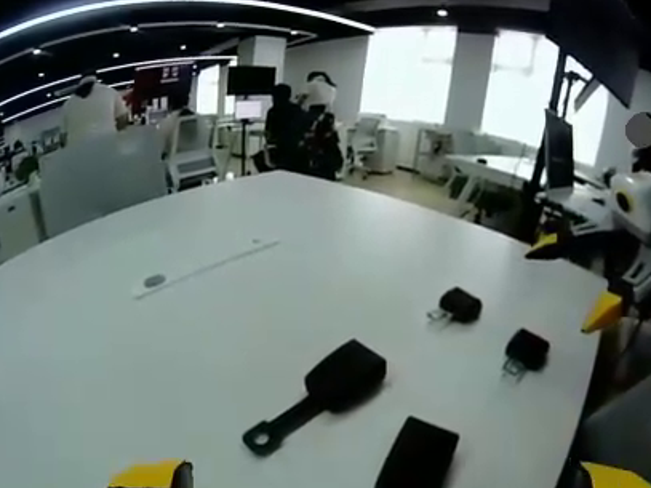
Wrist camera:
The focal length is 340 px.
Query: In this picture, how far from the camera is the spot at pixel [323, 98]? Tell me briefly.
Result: The spot at pixel [323, 98] appears at a camera distance of 3.18 metres.
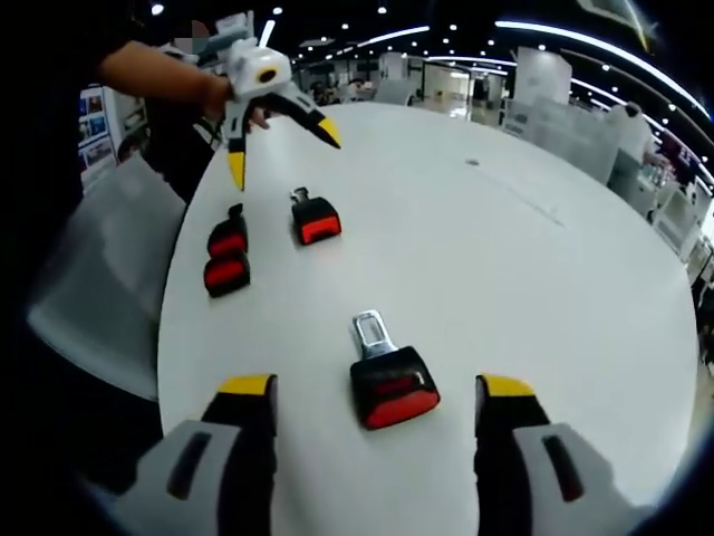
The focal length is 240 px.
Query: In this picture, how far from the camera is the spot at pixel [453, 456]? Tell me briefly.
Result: The spot at pixel [453, 456] appears at a camera distance of 0.11 metres.
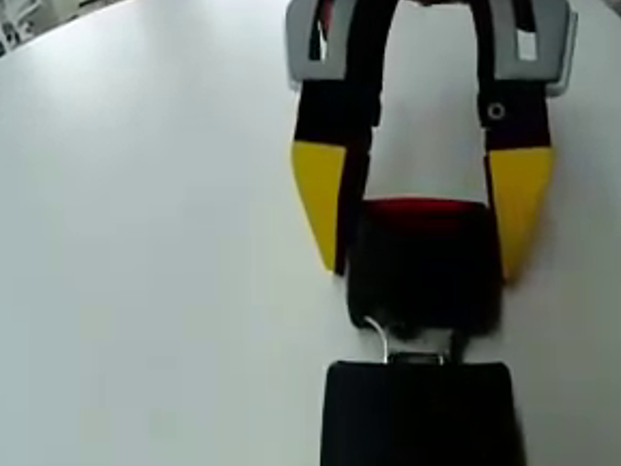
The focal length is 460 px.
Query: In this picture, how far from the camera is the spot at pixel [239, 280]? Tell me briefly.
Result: The spot at pixel [239, 280] appears at a camera distance of 0.18 metres.
